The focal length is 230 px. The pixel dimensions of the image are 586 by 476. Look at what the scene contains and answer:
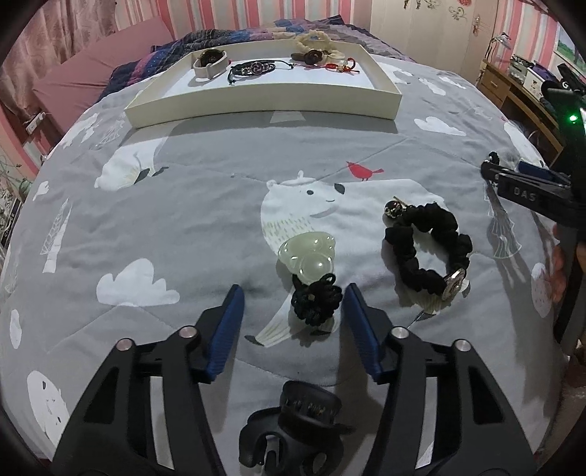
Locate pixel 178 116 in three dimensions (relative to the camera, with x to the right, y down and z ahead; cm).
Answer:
(-13.5, -13.9, 21.7)

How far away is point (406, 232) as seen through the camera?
0.126m

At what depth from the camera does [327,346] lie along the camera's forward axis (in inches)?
4.37

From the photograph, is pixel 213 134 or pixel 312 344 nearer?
pixel 312 344

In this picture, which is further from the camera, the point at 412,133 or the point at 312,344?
the point at 412,133

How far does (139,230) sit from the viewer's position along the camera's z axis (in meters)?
0.149

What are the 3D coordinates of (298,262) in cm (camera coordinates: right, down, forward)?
(0.3, 1.6, 12.7)

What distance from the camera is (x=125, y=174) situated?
0.183 metres

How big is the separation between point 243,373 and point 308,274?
6.6cm

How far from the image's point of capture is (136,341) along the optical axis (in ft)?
0.356

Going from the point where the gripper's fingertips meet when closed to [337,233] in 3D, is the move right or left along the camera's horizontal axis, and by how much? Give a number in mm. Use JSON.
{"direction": "right", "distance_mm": 29}

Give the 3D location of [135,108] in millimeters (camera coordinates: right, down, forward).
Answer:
(-192, -154, 195)

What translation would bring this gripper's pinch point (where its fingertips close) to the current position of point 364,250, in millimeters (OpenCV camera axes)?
(45, -24, 7)

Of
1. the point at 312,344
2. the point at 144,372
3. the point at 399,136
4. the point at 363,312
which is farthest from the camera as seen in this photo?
the point at 399,136

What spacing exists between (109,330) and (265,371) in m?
0.115

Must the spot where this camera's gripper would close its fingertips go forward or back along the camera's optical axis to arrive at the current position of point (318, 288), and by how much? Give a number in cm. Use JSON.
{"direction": "back", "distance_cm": 1.9}

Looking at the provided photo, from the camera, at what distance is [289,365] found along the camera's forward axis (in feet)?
0.349

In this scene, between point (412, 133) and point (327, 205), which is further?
point (412, 133)

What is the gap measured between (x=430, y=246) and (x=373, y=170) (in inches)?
3.04

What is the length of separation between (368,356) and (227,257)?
0.100m

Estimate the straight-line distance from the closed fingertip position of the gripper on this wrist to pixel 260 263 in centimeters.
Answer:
2.6

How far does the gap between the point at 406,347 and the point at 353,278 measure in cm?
6.6

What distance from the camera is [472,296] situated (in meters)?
0.118

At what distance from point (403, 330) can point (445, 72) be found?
616 mm

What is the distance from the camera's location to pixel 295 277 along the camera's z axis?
0.127 m

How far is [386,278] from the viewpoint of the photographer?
0.128 metres

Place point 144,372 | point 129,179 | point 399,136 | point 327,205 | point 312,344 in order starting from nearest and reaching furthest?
point 144,372 → point 312,344 → point 327,205 → point 129,179 → point 399,136
